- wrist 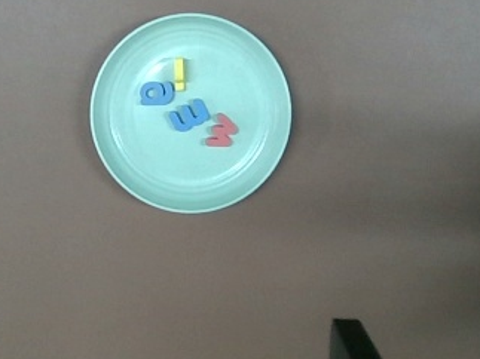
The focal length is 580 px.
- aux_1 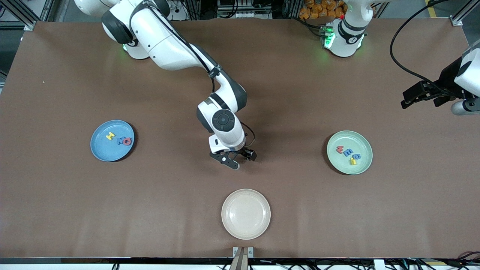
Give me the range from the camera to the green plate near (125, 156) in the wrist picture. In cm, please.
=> about 59.3 cm
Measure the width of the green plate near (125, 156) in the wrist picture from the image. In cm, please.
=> about 20.1 cm
